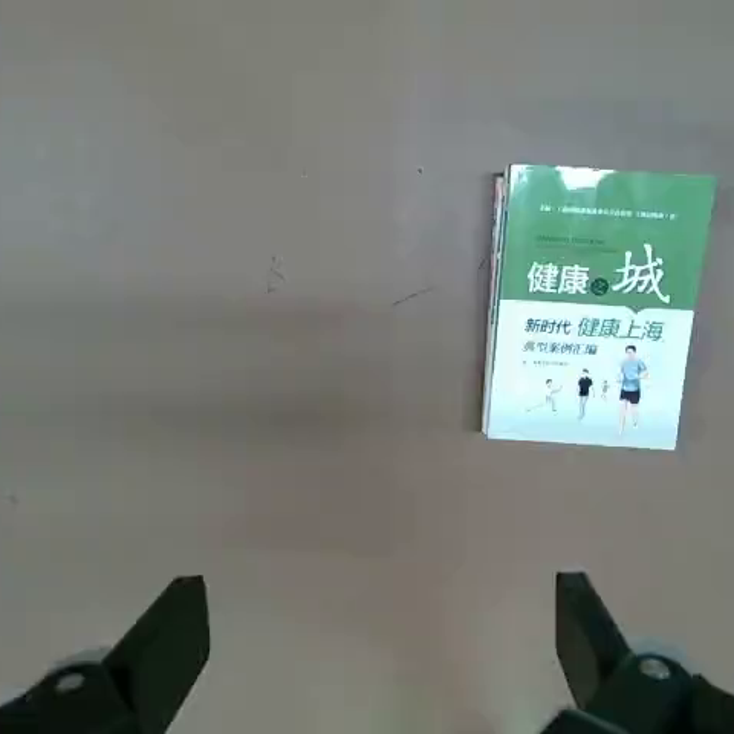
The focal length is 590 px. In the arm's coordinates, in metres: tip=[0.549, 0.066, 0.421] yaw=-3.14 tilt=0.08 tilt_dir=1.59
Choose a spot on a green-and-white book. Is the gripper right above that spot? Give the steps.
Green-and-white book: pixel (598, 308)
Going straight down, the gripper lands at: (411, 342)
Offset right in the image ≈ 0.164 m
Offset up in the image ≈ 0.035 m
Image right, in the arm's axes = (cos(yaw), sin(yaw)) = (cos(-3.14), sin(-3.14)) = (-1.000, -0.002)
Image up, in the arm's axes = (-sin(yaw), cos(yaw)) = (0.002, -1.000)
Move = offset right × image right + offset up × image up = 0.164 × (-1.000, -0.002) + 0.035 × (0.002, -1.000) = (-0.164, -0.035) m
Target = tip + move = (0.549, 0.066) + (-0.164, -0.035) = (0.385, 0.031) m
Length of the move = √((-0.164)² + (-0.035)²) = 0.168 m
Lined up (within 0.02 m)? 0.168 ≥ 0.02, so no
